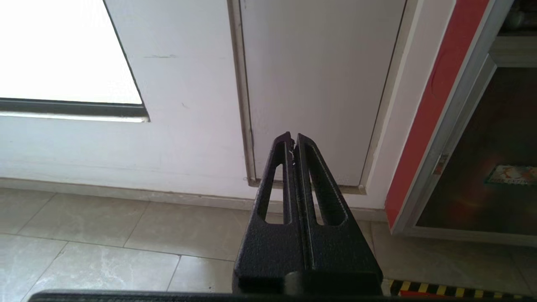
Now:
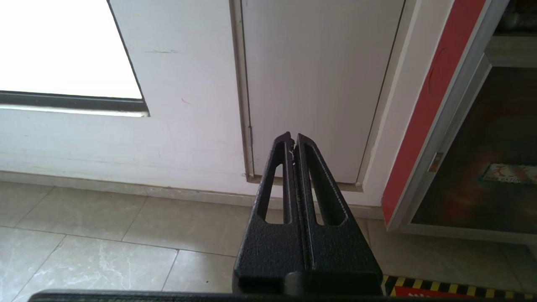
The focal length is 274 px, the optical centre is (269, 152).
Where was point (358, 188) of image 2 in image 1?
[362, 191]
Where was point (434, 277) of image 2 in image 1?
[440, 280]
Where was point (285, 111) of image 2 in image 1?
[286, 115]
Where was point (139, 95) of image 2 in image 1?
[139, 101]
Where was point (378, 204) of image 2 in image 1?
[382, 206]
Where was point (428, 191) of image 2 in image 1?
[433, 194]
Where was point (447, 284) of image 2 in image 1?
[453, 288]
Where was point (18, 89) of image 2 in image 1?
[19, 96]
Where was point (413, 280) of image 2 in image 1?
[418, 284]
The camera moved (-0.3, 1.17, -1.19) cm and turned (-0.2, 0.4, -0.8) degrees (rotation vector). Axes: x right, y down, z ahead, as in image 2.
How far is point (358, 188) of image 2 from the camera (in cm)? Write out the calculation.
Same point in image 1: (362, 191)
Lens distortion: small
With the camera's turn undone = (362, 191) rotated by (0.2, -0.4, 0.8) degrees = (359, 191)
Disparity in y = 191 - 188 = 3 px, too small to triangulate
Depth ≈ 131.0 cm
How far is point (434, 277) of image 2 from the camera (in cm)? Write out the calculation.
Same point in image 1: (440, 280)
Lens distortion: small
With the camera's turn undone = (440, 280) rotated by (0.2, -0.4, 0.8) degrees = (435, 281)
Disparity in y = 281 - 277 = 4 px, too small to triangulate
Depth ≈ 118.1 cm
